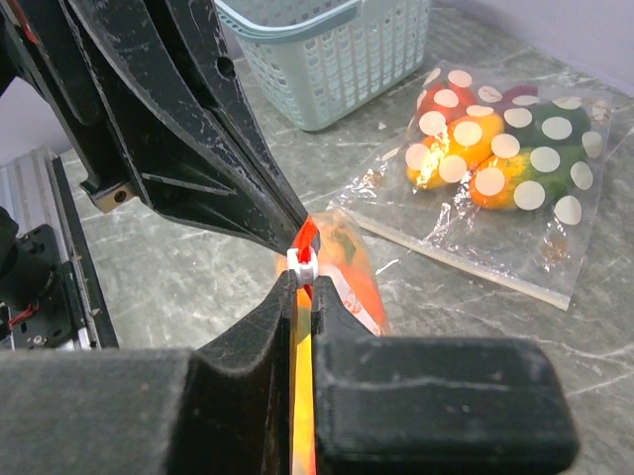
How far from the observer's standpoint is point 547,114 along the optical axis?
1.377 ft

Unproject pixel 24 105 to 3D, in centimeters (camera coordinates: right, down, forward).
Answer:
(-47.5, -20.5, 60.9)

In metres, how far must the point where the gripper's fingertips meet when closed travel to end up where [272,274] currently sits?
0.313

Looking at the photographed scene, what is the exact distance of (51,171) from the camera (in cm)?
63.4

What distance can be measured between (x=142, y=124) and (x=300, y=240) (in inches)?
3.17

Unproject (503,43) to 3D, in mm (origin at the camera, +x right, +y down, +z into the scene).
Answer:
(279, -298, 599)

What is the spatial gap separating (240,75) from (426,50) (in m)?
0.315

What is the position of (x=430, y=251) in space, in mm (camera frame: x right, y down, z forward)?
(118, 19, 432)

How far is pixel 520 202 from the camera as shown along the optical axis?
399 millimetres

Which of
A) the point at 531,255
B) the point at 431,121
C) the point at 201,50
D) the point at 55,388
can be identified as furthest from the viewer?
the point at 431,121

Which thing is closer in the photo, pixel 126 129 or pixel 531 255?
pixel 126 129

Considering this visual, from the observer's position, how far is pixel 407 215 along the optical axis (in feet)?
1.506

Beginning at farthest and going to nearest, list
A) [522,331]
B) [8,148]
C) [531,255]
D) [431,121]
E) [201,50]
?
[8,148], [431,121], [531,255], [522,331], [201,50]

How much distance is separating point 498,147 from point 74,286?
539 millimetres

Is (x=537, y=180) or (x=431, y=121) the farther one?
(x=431, y=121)

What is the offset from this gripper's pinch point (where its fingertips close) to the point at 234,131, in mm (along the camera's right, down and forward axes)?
(-32, -57, 1)

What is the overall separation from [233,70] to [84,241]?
0.492m

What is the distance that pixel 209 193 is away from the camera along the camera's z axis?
17.6cm

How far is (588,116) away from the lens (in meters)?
0.413

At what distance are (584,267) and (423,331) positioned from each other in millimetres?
179

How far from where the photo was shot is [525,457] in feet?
0.093

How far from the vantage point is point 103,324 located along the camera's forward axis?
0.465 m

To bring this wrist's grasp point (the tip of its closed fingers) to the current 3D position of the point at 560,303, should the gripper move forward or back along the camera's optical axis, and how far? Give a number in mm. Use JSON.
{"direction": "forward", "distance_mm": 208}

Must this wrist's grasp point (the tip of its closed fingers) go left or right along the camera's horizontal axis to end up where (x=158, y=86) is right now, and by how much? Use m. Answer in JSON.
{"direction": "left", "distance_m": 0.054}

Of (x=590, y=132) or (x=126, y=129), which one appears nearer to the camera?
(x=126, y=129)

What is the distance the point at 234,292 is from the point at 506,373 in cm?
44.1

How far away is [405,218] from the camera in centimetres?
45.8
